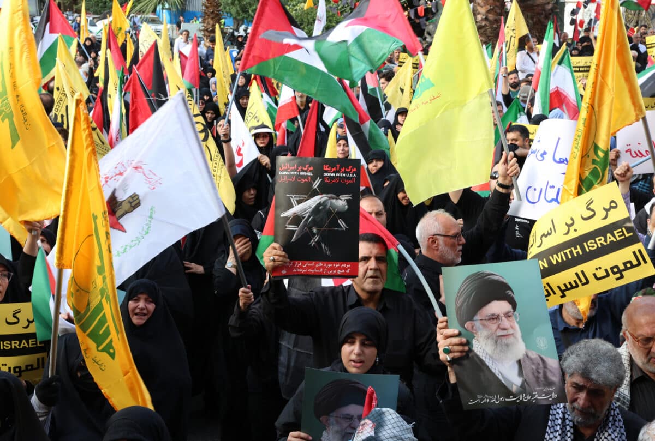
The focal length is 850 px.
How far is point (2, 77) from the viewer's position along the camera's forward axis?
17.1ft

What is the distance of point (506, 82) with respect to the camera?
1087 cm

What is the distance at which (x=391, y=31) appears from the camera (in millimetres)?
5938

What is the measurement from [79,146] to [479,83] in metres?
2.51

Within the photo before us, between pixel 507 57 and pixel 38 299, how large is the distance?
895 cm

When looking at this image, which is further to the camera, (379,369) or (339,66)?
(339,66)

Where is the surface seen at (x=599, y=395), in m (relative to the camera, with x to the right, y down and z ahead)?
(0.97, 0.63, 3.04)

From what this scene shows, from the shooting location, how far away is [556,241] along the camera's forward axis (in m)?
3.96

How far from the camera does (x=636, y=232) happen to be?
3789mm

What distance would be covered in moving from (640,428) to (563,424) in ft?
0.87

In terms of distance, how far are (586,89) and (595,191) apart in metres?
1.25

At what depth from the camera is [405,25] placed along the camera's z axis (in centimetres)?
586

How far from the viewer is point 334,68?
5863 millimetres

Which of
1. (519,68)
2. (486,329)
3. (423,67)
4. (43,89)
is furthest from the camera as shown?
(519,68)

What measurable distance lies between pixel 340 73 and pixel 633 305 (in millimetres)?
3036

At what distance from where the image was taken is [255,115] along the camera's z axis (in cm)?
914

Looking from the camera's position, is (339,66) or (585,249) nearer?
(585,249)

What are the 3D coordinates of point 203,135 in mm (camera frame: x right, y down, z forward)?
(-1029, -705, 7055)

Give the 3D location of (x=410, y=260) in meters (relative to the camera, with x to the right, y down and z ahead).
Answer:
(0.40, 0.19, 4.07)

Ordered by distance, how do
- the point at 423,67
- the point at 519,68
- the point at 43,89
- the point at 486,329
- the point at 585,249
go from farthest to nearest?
1. the point at 519,68
2. the point at 43,89
3. the point at 423,67
4. the point at 585,249
5. the point at 486,329

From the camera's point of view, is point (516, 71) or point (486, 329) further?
point (516, 71)

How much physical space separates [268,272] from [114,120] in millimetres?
3632

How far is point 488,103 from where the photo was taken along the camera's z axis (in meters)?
4.99
